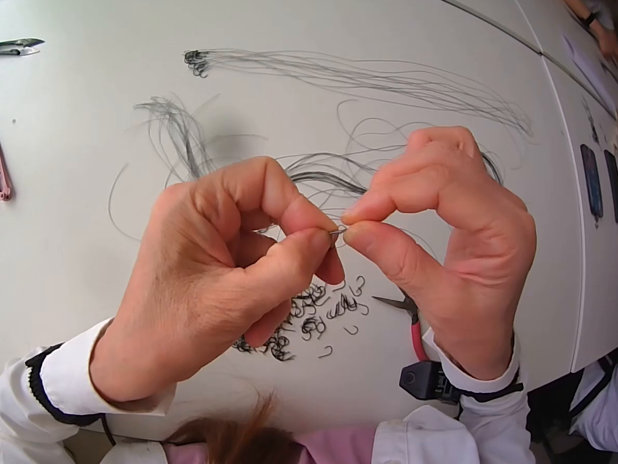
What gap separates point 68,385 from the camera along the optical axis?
0.104 meters

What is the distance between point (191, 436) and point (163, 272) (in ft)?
0.713

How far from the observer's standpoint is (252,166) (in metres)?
0.122

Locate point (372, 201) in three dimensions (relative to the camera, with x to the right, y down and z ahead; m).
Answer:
(0.024, -0.012, 0.120)

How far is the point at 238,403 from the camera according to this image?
0.841ft

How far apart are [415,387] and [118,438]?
282 mm

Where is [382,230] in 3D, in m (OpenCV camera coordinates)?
(0.028, -0.001, 0.121)

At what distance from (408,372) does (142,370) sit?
22.0cm

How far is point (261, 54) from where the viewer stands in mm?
299

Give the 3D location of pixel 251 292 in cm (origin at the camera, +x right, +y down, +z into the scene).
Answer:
(-1.9, 2.0, 10.7)

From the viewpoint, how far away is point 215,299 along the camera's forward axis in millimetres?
106

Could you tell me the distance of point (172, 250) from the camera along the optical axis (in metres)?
0.106

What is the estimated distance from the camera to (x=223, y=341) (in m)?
0.109

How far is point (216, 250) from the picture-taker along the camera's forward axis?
4.57 inches

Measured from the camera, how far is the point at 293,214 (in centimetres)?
12.5
